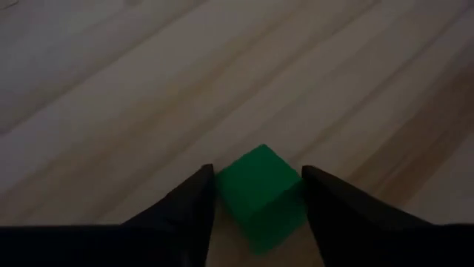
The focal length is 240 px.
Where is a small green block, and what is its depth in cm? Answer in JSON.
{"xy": [259, 182], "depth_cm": 9.2}
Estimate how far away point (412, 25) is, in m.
0.112
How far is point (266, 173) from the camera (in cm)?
9.3
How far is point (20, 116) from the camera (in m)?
0.092
